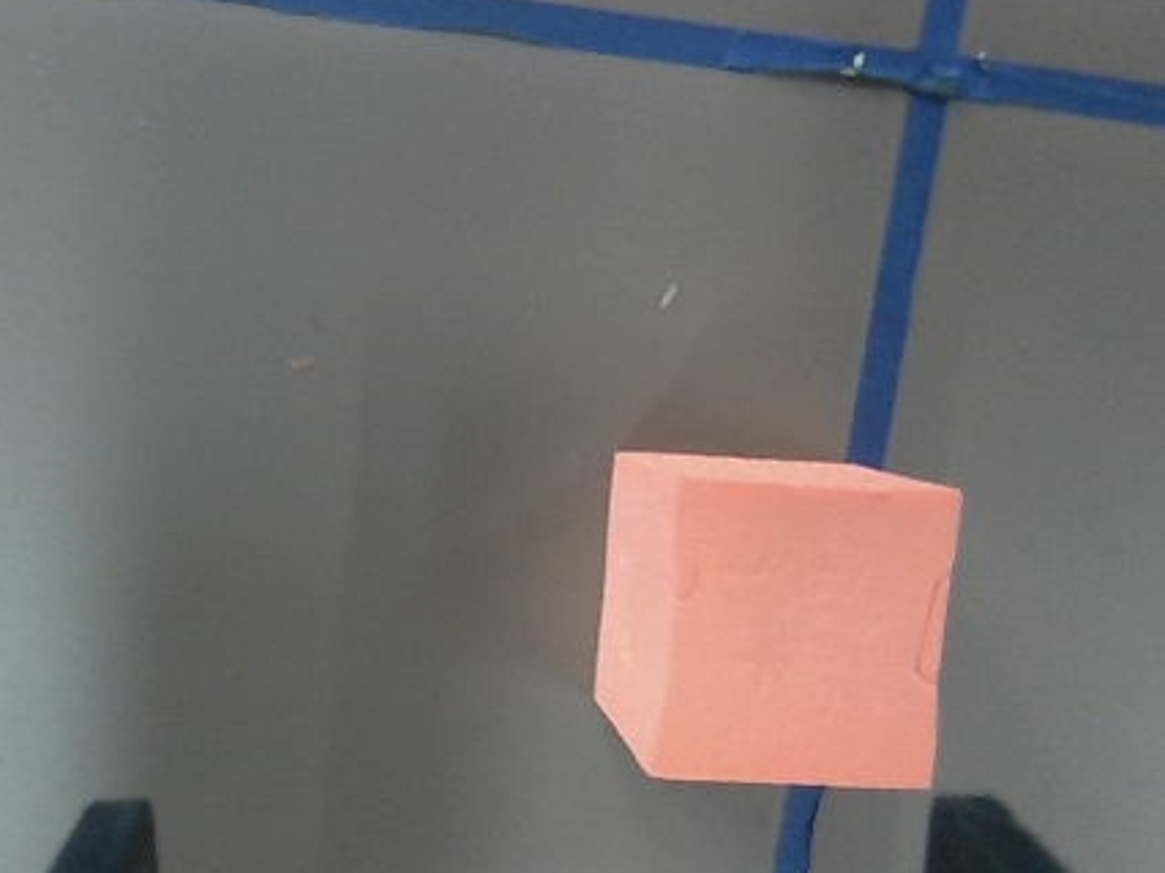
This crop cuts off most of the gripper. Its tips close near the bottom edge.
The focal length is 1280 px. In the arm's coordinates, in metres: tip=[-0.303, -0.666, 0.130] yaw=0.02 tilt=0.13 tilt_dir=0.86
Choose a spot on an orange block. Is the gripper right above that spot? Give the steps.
Orange block: pixel (778, 587)
Spot straight below the gripper: (450, 617)
Gap right in the image ≈ 0.062 m
Gap up in the image ≈ 0.015 m
Image right, in the arm's axes = (cos(yaw), sin(yaw)) = (cos(0.02), sin(0.02)) = (1.000, 0.020)
Image up, in the arm's axes = (-sin(yaw), cos(yaw)) = (-0.020, 1.000)
Move = gap right × image right + gap up × image up = 0.062 × (1.000, 0.020) + 0.015 × (-0.020, 1.000) = (0.062, 0.016) m
Goal = tip + move = (-0.303, -0.666) + (0.062, 0.016) = (-0.241, -0.650) m
Length of the move = √(0.062² + 0.016²) = 0.064 m
Lined up (within 0.02 m)? 0.064 ≥ 0.02, so no
